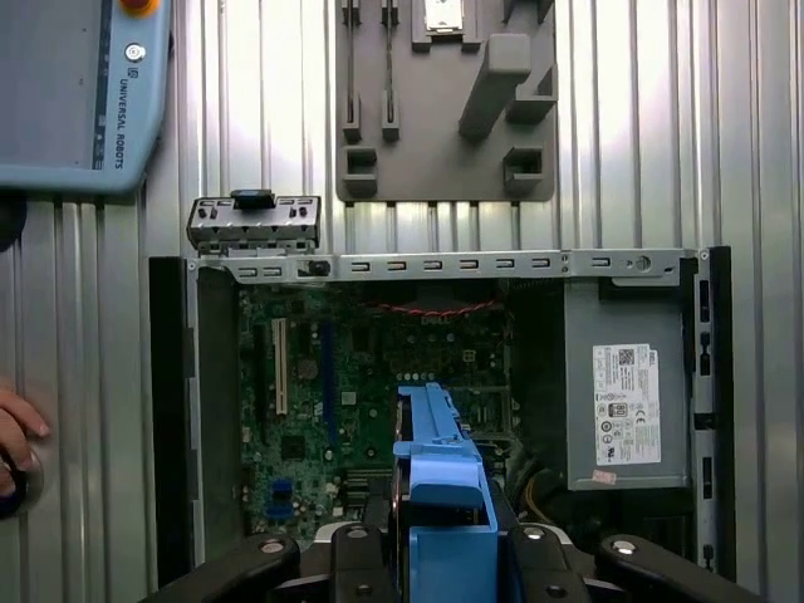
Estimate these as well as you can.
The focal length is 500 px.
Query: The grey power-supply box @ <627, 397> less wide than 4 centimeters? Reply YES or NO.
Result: NO.
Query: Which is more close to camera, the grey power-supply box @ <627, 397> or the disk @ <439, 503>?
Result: disk
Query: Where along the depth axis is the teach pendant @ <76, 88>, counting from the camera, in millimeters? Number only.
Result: 440
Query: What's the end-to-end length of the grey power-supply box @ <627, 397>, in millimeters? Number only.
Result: 121
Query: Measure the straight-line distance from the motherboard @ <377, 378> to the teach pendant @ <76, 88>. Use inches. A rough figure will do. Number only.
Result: 15
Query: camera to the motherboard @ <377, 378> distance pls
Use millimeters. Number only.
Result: 459
